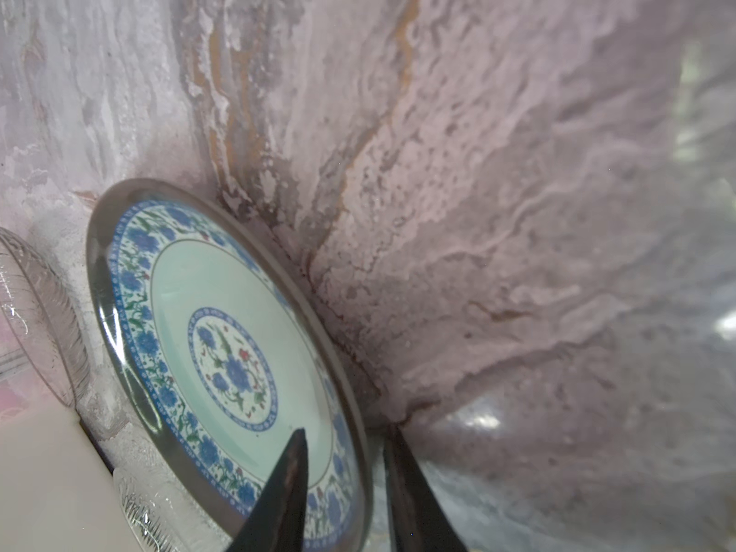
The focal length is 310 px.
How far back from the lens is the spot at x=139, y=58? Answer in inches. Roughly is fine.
4 in.
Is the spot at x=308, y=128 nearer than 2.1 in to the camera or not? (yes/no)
No.
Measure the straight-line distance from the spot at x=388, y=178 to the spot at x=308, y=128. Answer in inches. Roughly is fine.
1 in.
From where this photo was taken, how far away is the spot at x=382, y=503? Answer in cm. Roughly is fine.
7 cm.
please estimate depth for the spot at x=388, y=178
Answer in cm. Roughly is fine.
7 cm.
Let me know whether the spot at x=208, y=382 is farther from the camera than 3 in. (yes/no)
Yes.
